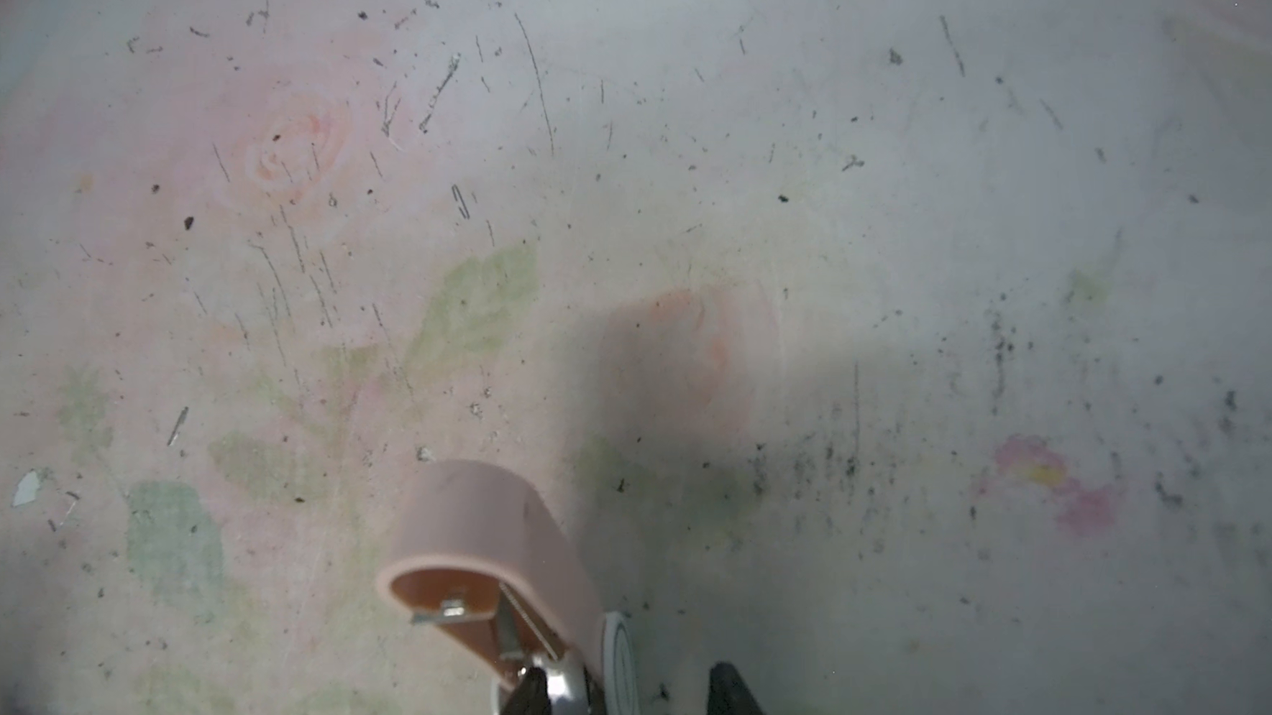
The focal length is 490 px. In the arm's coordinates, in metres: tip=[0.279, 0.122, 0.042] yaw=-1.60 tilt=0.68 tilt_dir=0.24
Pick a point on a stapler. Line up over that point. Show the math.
Stapler: pixel (495, 553)
Spot straight below the gripper: (634, 661)
Gap right in the picture ≈ -0.009 m
Gap up in the picture ≈ 0.027 m
Picture right, in the arm's axes = (cos(yaw), sin(yaw)) = (cos(-1.60), sin(-1.60)) = (-0.029, -1.000)
Picture up, in the arm's axes = (-sin(yaw), cos(yaw)) = (1.000, -0.029)
Move = gap right · picture right + gap up · picture up = -0.009 · (-0.029, -1.000) + 0.027 · (1.000, -0.029) = (0.027, 0.008) m
Target = tip + move = (0.279, 0.122) + (0.027, 0.008) = (0.306, 0.130) m
Length of the move = √(0.027² + 0.008²) = 0.028 m
Lined up to begin with (within 0.02 m)? 0.028 ≥ 0.02, so no
